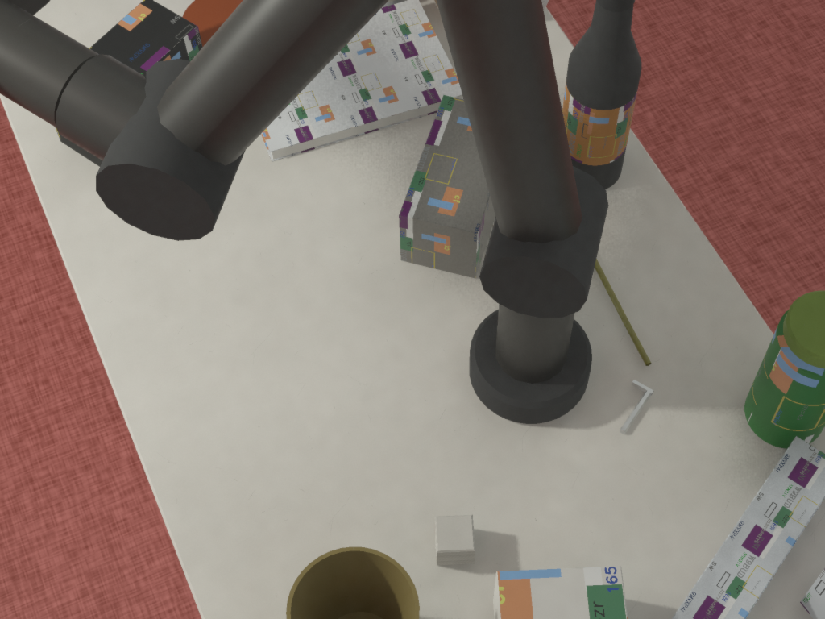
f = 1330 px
Judging from the image, how far is the book seen at (x=369, y=85) from the hex key seen at (x=638, y=405)? Roughly is fine. Don't use digits.
=> forty centimetres
Estimate the true distance between the box seen at (x=447, y=198) and pixel (x=500, y=417). Roughly is fine. Don't use digits.
=> nineteen centimetres
Depth of the hex key seen at (x=638, y=405) from the viewer? Roughly is fine. Don't use digits.
=> one hundred eight centimetres
Tell me if pixel (x=313, y=101) is farther away than pixel (x=318, y=582). Yes or no?
=> yes
What distance separates pixel (x=587, y=176) from pixel (x=318, y=582)? Roughly is fine. Don't use digits.
=> thirty-four centimetres
What's the length of the vector from pixel (x=641, y=119) to pixel (x=313, y=101)? Roughly is fine. Don't use digits.
=> ninety-three centimetres
Please report the distance between the lens and pixel (x=641, y=119). Roughly is fine. Don't use digits.
=> two hundred four centimetres
